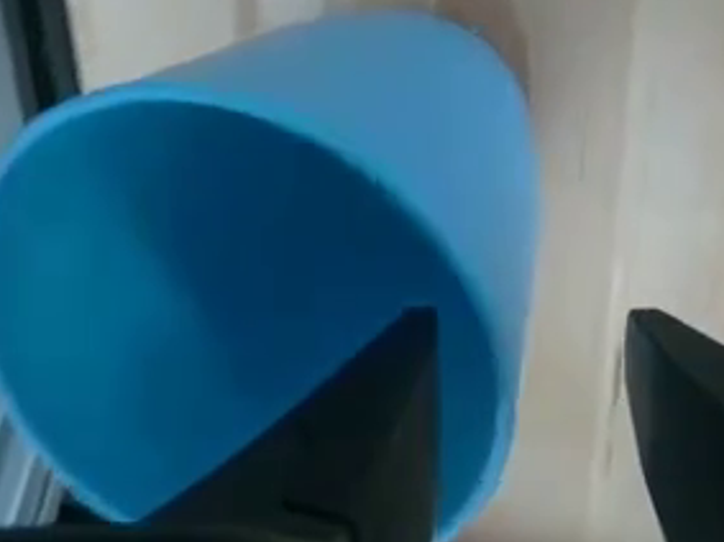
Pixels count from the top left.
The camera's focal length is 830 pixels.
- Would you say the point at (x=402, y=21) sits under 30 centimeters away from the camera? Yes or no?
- yes
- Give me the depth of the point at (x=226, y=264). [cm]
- approx. 16.2 centimeters
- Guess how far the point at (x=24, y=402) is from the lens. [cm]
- approx. 13.3 centimeters
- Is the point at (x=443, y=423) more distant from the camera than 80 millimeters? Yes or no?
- yes
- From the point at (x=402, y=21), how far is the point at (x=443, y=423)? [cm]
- approx. 8.9 centimeters
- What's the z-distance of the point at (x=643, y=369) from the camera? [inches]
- approx. 3.9 inches
